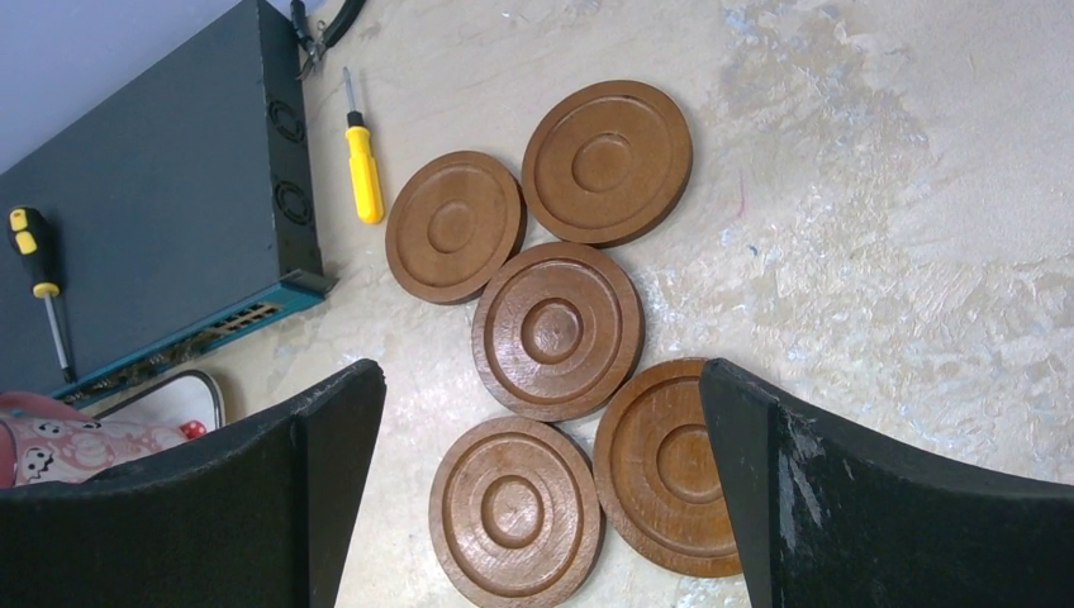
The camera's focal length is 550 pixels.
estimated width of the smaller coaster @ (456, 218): 10.8cm.
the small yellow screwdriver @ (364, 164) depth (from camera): 41.8cm.
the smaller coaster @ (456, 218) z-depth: 38.3cm.
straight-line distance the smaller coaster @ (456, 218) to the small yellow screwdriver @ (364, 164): 9.7cm.
